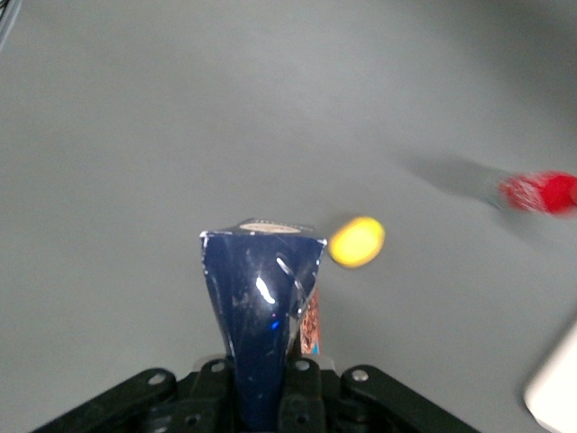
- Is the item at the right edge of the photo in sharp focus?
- No, the red item at the right edge looks blurry.
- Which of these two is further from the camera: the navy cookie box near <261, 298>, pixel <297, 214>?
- pixel <297, 214>
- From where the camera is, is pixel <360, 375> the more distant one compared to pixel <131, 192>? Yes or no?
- no
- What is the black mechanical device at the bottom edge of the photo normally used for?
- Gripping and holding objects
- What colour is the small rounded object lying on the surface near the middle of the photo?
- Bright yellow
